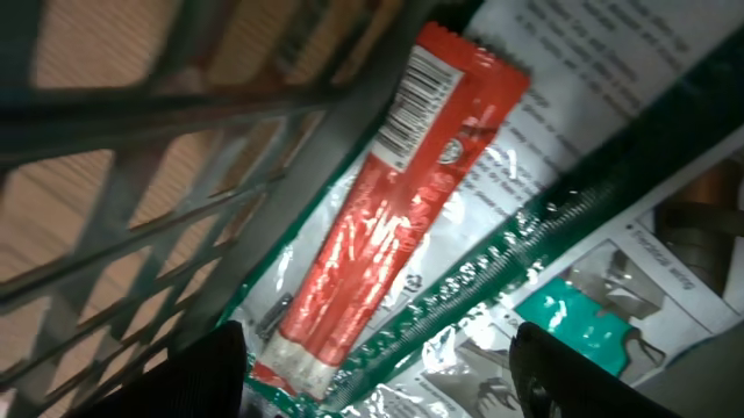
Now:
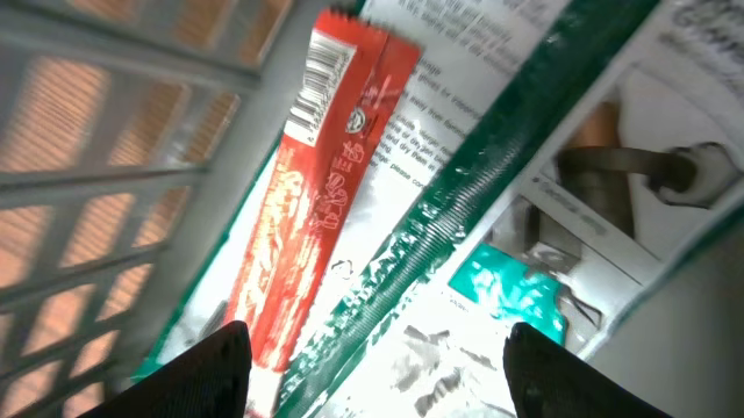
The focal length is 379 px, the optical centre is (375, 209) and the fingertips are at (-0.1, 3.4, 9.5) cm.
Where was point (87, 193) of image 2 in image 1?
[187, 224]
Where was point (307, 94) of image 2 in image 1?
[402, 116]
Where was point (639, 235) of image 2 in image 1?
[728, 295]
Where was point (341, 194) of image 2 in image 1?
[422, 221]
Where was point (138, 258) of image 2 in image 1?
[211, 256]
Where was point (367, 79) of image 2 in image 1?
[469, 108]
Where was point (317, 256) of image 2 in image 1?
[387, 273]
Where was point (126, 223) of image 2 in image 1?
[209, 235]
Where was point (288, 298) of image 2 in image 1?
[354, 306]
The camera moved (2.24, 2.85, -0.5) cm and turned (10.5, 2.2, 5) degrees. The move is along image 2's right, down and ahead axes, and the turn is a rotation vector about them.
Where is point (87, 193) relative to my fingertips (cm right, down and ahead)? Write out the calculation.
Match in image 1: (187, 224)
Lens distortion: small
Corrected for the turn = (187, 224) rotated by (-10.5, -2.2, -5) degrees = (168, 314)
Disparity in y = 314 - 193 = 121 px
Pixels from centre = 314 - 209 = 105 px
Depth = (focal length * move down - pixels from centre * move ahead) / disparity = (379 * 2.85 - 105 * (-0.5)) / 121 = (1080.15 - (-52.5)) / 121 = 1132.65 / 121 = 9.4 cm
Right of the camera = (x - centre x) * depth / focal length = (87 - 375) * 9.4 / 379 = -7.1 cm
Down from the camera = (y - centre y) * depth / focal length = (193 - 209) * 9.4 / 379 = -0.4 cm
From the fingertips = (right, down, depth) - fingertips = (-7.1, -0.4, 9.4) - (-0.1, 3.4, 9.5) = (-7.0, -3.8, -0.1) cm
Between the fingers? no
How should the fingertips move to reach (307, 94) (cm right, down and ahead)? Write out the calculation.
Match in image 1: (402, 116)
Lens distortion: small
Corrected for the turn = (402, 116) rotated by (-10.5, -2.2, -5) degrees = (382, 186)
Disparity in y = 186 - 94 = 92 px
Pixels from centre = 186 - 209 = -23 px
Depth = (focal length * move down - pixels from centre * move ahead) / disparity = (379 * 2.85 - (-23) * (-0.5)) / 92 = (1080.15 - 11.5) / 92 = 1068.65 / 92 = 11.6 cm
Right of the camera = (x - centre x) * depth / focal length = (307 - 375) * 11.6 / 379 = -2.1 cm
Down from the camera = (y - centre y) * depth / focal length = (94 - 209) * 11.6 / 379 = -3.5 cm
From the fingertips = (right, down, depth) - fingertips = (-2.1, -3.5, 11.6) - (-0.1, 3.4, 9.5) = (-2.0, -6.9, 2.1) cm
Between the fingers? no
